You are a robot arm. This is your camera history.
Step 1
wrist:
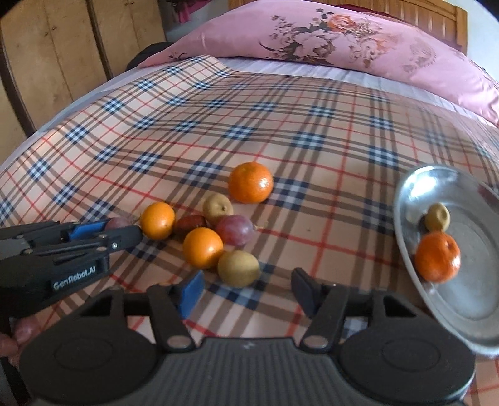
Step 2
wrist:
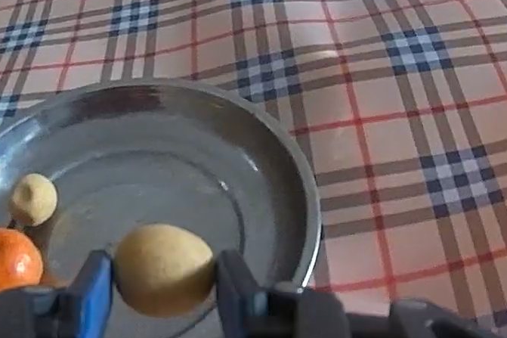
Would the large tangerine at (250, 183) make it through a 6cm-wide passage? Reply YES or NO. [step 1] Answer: YES.
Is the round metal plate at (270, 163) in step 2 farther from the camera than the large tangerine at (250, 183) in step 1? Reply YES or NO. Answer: YES.
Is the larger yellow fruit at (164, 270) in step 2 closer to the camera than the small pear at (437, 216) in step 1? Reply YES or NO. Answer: YES.
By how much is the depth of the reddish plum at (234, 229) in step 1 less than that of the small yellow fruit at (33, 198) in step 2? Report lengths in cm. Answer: 12.5
